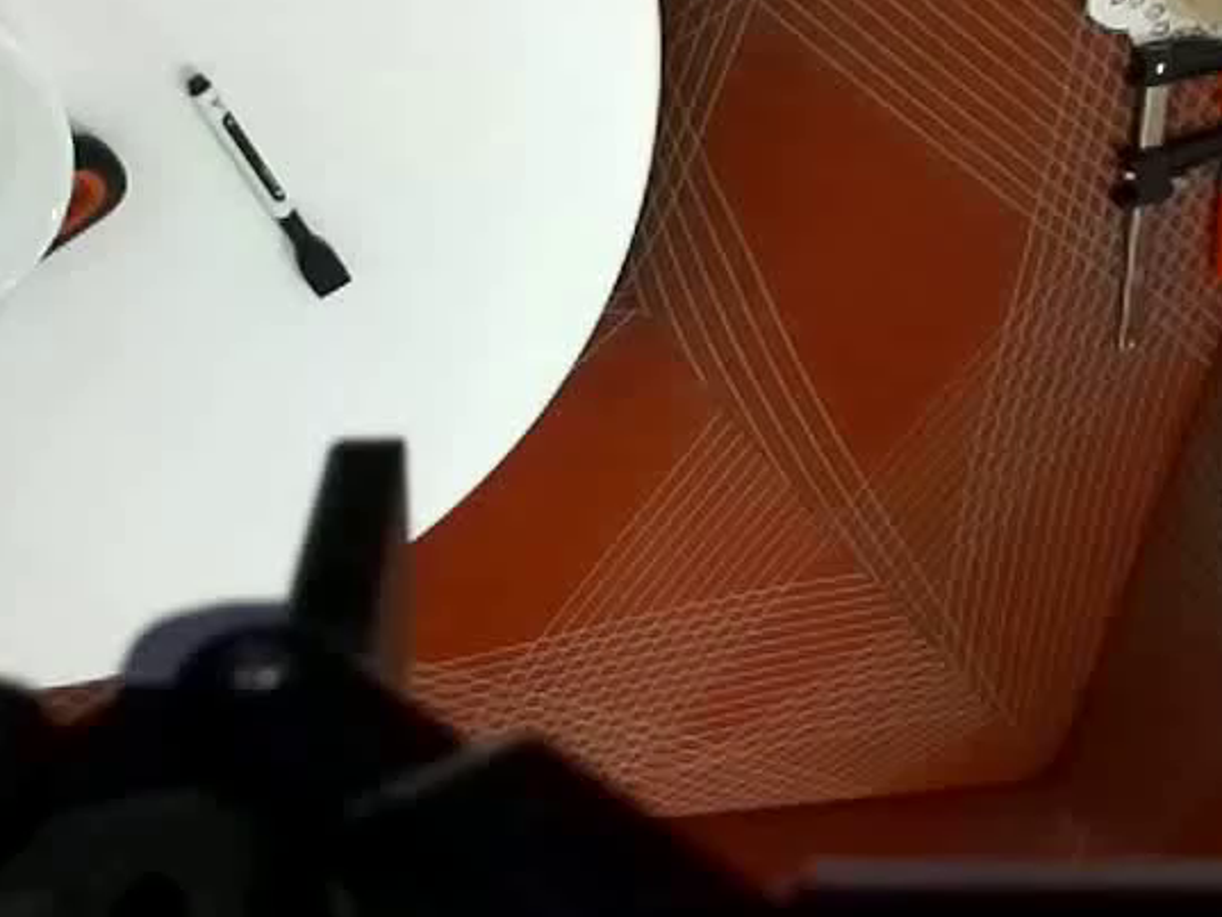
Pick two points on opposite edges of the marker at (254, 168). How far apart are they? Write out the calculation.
Real size: about 12.7 cm
Edges: (190, 71), (336, 291)
Size in the image = sqrt((336 - 190)^2 + (291 - 71)^2) = 264 px
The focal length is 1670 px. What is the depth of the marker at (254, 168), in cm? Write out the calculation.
Distance from the camera = focal length * real size / size in the image = 1670 * 12.7 / 264 = 80.3 cm
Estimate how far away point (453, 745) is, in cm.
10.6
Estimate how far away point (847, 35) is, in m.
1.13
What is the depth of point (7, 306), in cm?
75.6
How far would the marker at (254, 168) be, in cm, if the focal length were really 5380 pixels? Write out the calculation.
Distance from the camera = focal length * real size / size in the image = 5380 * 12.7 / 264 = 258.8 cm
